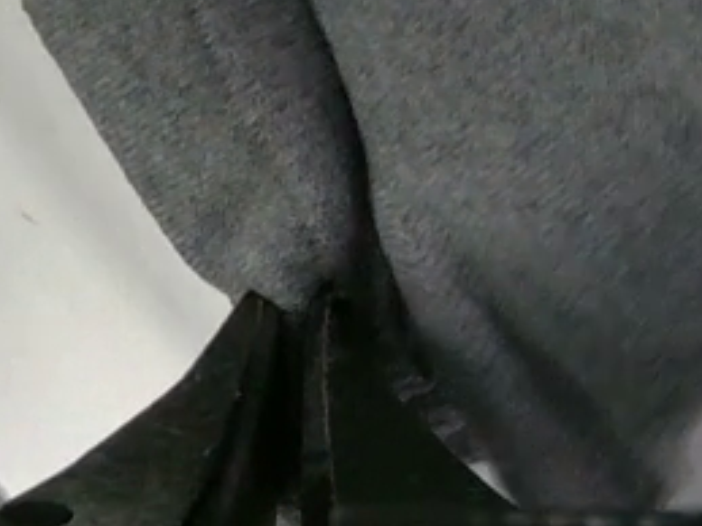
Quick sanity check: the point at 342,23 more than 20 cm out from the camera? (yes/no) No
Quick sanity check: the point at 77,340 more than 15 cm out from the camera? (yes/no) Yes
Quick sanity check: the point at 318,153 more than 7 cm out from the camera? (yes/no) Yes
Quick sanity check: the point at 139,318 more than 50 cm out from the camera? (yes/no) No
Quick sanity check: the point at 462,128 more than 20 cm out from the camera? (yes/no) No
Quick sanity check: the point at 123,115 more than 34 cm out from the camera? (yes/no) No
